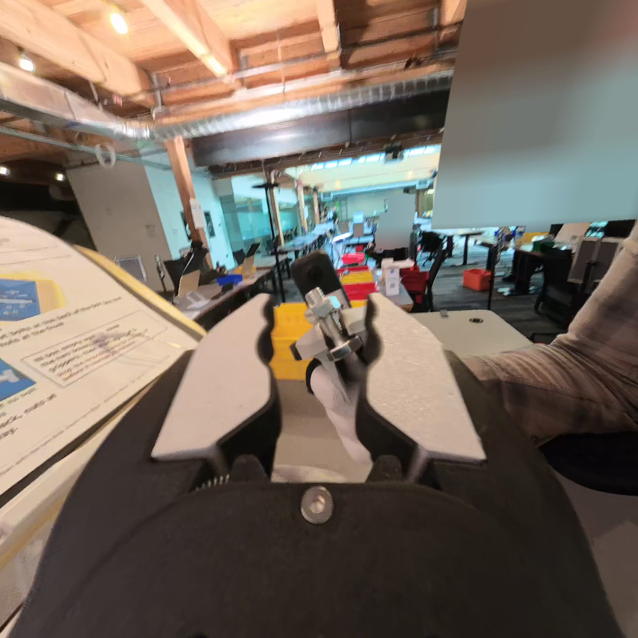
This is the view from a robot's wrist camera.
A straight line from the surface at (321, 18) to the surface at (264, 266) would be 2.93 m long.
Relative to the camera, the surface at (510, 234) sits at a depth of 4.06 m.
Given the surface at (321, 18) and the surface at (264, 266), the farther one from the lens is the surface at (264, 266).
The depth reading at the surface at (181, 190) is 4.13 m.
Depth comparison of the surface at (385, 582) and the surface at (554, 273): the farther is the surface at (554, 273).
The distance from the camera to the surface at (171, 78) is 3.63 m.
